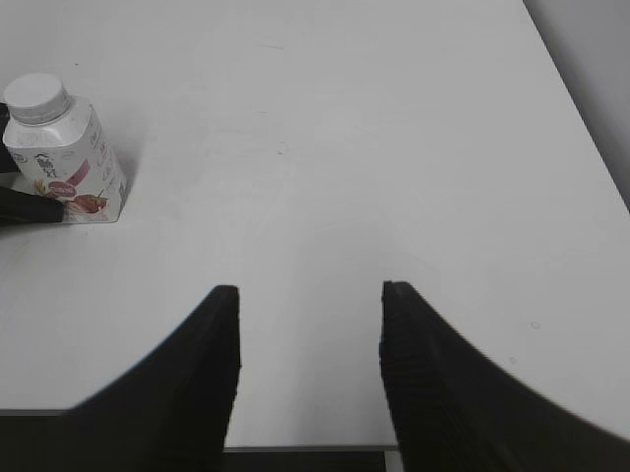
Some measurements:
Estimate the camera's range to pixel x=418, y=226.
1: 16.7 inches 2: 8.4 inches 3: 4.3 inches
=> 1
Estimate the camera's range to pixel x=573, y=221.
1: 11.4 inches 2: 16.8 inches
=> 2
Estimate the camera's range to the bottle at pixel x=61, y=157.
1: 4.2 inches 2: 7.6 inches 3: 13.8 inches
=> 3
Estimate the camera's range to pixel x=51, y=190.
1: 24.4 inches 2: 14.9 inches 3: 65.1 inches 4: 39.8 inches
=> 2
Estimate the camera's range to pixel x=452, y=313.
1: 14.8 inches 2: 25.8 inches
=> 1
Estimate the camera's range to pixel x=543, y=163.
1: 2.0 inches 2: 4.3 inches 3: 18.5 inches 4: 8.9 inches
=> 3
